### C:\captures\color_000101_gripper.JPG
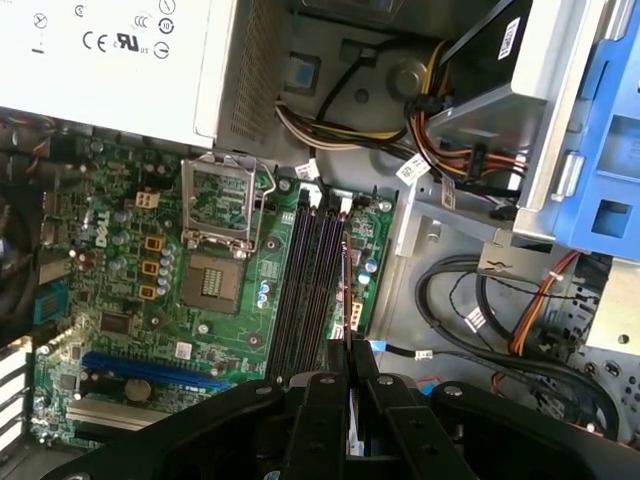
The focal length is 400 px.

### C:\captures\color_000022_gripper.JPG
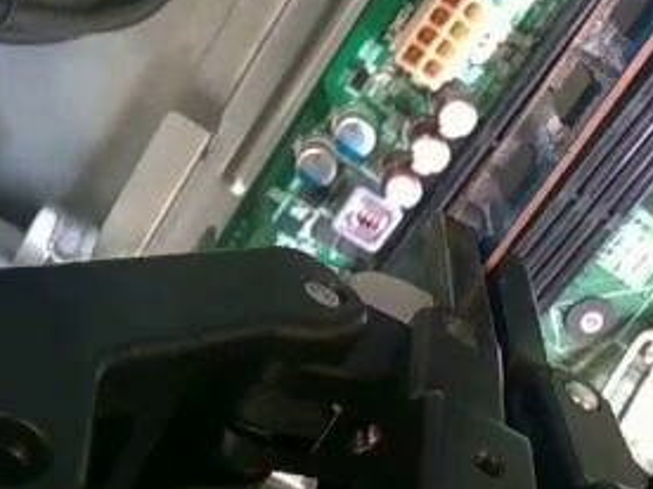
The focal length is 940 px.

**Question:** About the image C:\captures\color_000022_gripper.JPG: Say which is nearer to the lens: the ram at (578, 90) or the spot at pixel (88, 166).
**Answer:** The ram at (578, 90)

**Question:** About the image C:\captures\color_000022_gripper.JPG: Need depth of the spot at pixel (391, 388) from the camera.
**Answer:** About 10.9 centimetres

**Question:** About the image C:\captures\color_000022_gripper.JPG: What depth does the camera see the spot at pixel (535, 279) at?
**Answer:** About 19.5 centimetres

